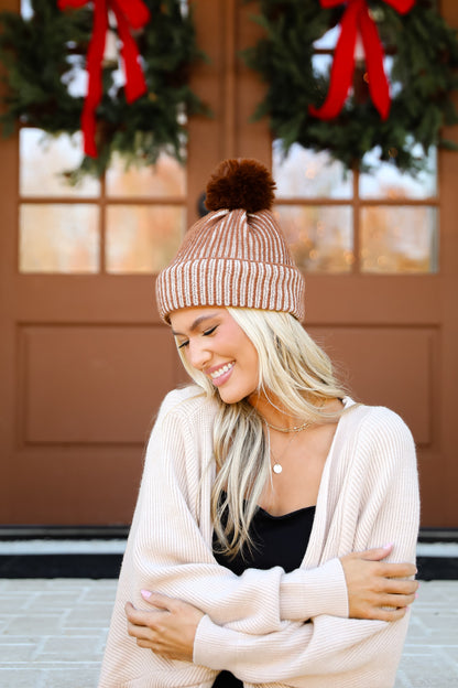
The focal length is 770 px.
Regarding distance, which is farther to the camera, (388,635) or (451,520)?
(451,520)

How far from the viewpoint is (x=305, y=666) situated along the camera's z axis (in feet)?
4.56

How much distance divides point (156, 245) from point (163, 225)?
4.0 inches

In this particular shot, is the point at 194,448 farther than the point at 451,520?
No

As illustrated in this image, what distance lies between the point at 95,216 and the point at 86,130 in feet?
1.42

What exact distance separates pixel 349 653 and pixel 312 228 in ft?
8.49

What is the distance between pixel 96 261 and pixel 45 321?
0.37 m

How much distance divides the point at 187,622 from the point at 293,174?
105 inches

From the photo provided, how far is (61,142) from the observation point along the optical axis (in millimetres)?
3672

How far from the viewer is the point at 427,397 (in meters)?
3.67

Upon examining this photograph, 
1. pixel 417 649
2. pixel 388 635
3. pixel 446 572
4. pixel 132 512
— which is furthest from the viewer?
pixel 132 512

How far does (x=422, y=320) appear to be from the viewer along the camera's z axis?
3697 millimetres

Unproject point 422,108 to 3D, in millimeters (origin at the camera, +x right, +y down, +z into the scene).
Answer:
(881, -1071, 3525)

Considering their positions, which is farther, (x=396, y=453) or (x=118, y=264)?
(x=118, y=264)

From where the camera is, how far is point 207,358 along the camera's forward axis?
158 centimetres

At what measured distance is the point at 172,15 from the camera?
3512mm

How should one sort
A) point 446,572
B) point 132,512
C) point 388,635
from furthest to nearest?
point 132,512 → point 446,572 → point 388,635

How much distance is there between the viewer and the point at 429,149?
366 cm

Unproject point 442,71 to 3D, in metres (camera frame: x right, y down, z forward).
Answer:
(0.97, -1.25, 3.54)

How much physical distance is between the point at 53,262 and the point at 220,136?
1.01m

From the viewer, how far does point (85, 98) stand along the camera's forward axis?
352cm

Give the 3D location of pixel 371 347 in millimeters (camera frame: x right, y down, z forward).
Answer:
(679, 18, 3686)

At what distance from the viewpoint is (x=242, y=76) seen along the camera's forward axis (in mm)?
3680
